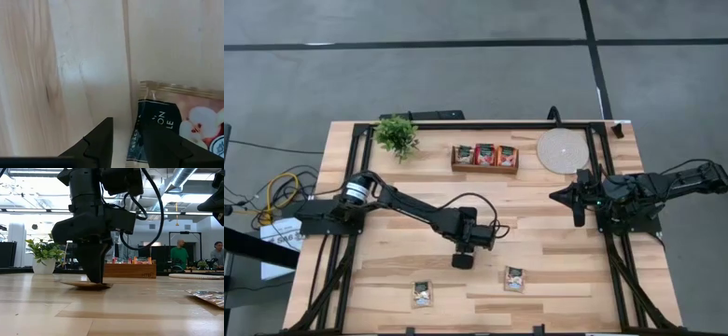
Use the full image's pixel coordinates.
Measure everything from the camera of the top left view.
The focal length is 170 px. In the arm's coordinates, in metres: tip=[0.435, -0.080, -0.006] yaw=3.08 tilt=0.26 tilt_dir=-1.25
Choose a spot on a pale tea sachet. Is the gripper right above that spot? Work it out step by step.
Pale tea sachet: at (206, 130)
Going straight down, the gripper lands at: (129, 125)
Gap right in the picture ≈ 0.046 m
Gap up in the picture ≈ -0.001 m
Picture right, in the arm's axes = (cos(yaw), sin(yaw)) = (cos(3.08), sin(3.08)) = (-0.998, 0.062)
Picture up, in the arm's axes = (-sin(yaw), cos(yaw)) = (-0.062, -0.998)
Move = gap right × picture right + gap up × picture up = 0.046 × (-0.998, 0.062) + (-0.001) × (-0.062, -0.998) = (-0.046, 0.004) m
New position = tip + move = (0.435, -0.080) + (-0.046, 0.004) = (0.389, -0.076) m
Length of the move = √((-0.046)² + 0.004²) = 0.046 m
Lined up (within 0.02 m)? 0.046 ≥ 0.02, so no
